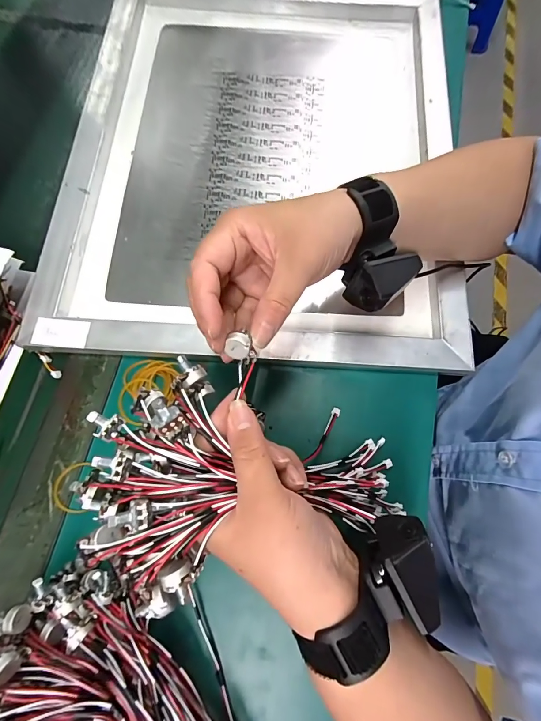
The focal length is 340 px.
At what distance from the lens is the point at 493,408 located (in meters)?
0.264

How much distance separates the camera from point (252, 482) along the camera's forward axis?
18.0 centimetres

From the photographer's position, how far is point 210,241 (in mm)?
204

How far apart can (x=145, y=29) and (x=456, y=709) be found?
0.768 m

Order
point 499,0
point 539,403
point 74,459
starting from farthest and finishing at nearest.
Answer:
point 499,0 > point 74,459 > point 539,403

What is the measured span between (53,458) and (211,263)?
0.243 metres

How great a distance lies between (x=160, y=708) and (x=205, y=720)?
0.112ft

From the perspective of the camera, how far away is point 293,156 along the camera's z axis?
0.401 metres

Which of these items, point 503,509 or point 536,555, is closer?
point 536,555

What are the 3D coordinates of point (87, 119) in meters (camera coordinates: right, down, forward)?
(-0.197, -0.263, 0.393)

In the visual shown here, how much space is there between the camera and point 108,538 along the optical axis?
0.186m

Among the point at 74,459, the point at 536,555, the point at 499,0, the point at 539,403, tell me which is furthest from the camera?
the point at 499,0

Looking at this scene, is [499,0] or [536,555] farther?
[499,0]

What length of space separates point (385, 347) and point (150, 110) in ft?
1.285

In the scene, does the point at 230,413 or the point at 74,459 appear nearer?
the point at 230,413

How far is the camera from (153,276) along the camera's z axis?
1.194ft

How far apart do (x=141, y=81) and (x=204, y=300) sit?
1.379 ft

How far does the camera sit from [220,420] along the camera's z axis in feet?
0.672

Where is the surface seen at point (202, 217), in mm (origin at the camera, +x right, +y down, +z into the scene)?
(-72, -156, 383)

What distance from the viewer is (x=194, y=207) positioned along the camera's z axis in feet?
1.272

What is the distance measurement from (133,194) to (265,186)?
14.6 cm

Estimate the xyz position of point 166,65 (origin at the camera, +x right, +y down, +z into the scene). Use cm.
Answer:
(-12.6, -36.5, 44.1)

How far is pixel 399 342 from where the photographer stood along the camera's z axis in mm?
314
